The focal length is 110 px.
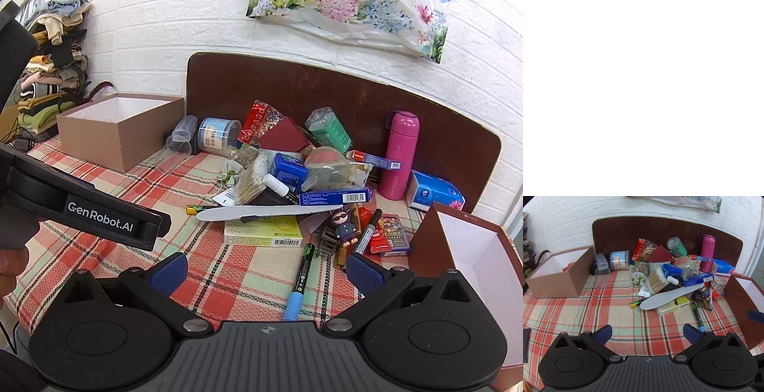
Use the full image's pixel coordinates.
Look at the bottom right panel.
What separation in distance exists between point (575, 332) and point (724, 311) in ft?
1.703

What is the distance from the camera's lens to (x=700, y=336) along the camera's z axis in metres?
0.098

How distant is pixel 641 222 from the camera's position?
0.419 m

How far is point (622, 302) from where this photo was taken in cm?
37.3

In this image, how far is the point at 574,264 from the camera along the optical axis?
32.8cm

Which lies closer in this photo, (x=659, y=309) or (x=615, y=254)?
(x=659, y=309)

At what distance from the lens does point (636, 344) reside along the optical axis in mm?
273

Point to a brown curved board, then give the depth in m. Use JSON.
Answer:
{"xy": [658, 231], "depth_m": 0.449}

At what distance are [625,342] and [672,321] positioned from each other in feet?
0.492

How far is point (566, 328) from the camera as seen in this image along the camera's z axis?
0.281 metres

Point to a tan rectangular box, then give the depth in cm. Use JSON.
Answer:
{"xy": [557, 280], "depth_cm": 30.9}

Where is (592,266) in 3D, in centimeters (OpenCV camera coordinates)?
(-26.1, -15.0, 46.6)

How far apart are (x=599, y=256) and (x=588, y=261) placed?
0.059 meters

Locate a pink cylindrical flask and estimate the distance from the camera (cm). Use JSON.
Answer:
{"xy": [707, 253], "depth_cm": 46.2}

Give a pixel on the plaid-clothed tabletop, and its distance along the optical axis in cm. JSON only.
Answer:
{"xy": [568, 313], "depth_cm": 32.1}

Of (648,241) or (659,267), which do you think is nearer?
(659,267)

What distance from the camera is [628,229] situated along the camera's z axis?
1.428 ft

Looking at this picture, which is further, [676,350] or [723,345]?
[676,350]

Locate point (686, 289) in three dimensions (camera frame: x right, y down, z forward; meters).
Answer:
(0.124, -0.028, 0.352)

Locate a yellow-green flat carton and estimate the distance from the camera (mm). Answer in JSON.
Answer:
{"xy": [673, 305], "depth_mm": 349}

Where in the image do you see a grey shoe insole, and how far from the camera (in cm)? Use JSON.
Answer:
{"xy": [670, 295], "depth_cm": 34.8}

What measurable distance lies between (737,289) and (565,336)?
487mm

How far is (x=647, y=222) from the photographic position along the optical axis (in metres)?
0.419
